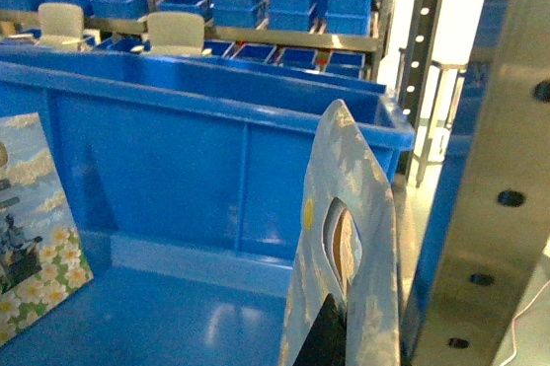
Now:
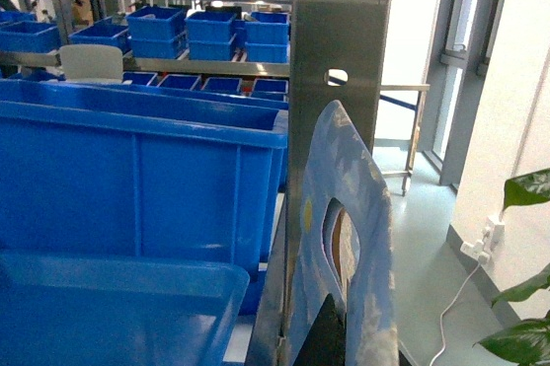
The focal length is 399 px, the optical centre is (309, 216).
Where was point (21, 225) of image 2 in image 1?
[126, 206]
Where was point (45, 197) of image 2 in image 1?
[151, 181]
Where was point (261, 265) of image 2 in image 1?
hidden
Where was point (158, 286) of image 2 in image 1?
[256, 284]
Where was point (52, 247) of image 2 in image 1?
[153, 231]
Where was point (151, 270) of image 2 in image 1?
[250, 266]
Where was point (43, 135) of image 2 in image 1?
[155, 118]
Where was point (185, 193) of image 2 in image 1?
[292, 189]
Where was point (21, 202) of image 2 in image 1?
[127, 184]
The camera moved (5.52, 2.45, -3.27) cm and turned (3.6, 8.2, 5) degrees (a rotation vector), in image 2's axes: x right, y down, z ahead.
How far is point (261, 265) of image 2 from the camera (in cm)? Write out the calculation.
In image 1: hidden, so can't triangulate
Depth by eye ≈ 44.3 cm
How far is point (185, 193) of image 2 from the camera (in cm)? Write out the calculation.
In image 1: (292, 189)
Lens distortion: small
Corrected for the turn = (292, 189) rotated by (-3.6, -8.2, -5) degrees = (233, 218)
Parallax in x = 233 − 185 = 48 px
Pixels from centre = 233 − 309 = -76 px
Depth = (focal length × move right − pixels from centre × move ahead) / parallax = (399 × 5.52 − (-76) × (-3.27)) / 48 = (2202.48 − 248.52) / 48 = 1953.96 / 48 = 40.7 cm
